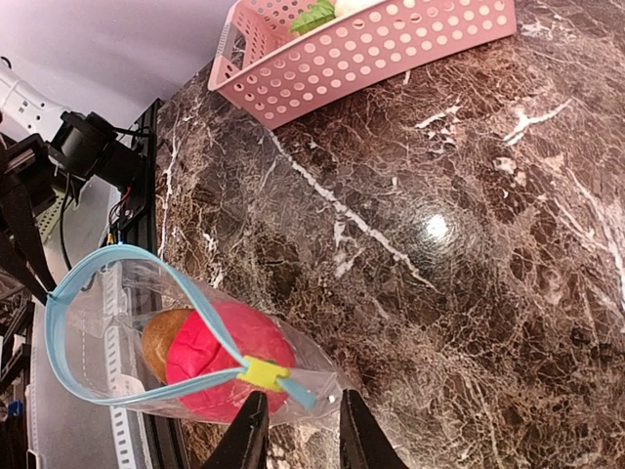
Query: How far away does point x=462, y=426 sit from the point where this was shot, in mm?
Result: 151 millimeters
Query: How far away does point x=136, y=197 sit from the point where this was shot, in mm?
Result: 437 millimeters
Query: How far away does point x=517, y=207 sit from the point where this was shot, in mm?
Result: 182 millimeters
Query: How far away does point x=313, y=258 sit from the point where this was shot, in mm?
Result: 250 millimeters
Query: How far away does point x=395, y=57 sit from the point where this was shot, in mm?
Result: 256 millimeters
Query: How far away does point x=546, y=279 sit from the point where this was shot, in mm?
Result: 157 millimeters
